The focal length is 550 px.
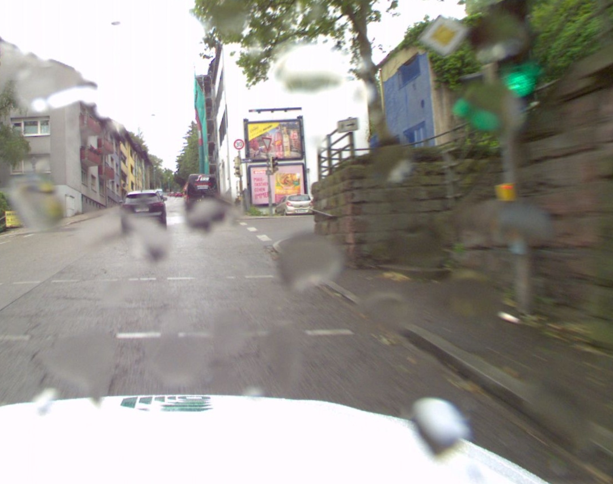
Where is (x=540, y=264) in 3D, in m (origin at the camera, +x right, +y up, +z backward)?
(2.37, -0.20, -6.93)

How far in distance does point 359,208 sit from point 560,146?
4612 millimetres

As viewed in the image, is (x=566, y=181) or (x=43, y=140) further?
(x=43, y=140)

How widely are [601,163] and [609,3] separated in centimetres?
159

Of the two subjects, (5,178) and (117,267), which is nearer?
(117,267)

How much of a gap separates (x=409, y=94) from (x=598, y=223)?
95.3ft

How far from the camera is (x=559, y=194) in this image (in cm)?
649

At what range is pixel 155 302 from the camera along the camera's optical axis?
7524 mm

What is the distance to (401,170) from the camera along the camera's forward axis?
406 inches

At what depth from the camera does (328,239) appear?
40.1ft

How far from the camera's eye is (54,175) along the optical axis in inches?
1432

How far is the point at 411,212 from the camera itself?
10947mm

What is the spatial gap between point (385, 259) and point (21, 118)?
3489 centimetres

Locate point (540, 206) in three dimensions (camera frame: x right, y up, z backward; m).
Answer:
(2.34, 0.42, -6.76)

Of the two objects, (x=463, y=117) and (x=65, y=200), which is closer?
(x=463, y=117)

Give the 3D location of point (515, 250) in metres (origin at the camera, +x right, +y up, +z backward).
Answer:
(2.09, -0.05, -6.77)

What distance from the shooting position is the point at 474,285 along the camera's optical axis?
8.21m

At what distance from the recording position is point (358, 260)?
10684 millimetres

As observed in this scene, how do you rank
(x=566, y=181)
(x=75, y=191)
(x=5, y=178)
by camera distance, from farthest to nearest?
(x=75, y=191) → (x=5, y=178) → (x=566, y=181)

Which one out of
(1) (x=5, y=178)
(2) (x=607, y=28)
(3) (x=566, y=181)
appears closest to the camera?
(2) (x=607, y=28)

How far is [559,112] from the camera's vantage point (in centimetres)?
634

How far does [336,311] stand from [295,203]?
2495 centimetres

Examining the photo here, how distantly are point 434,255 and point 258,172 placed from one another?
96.7ft
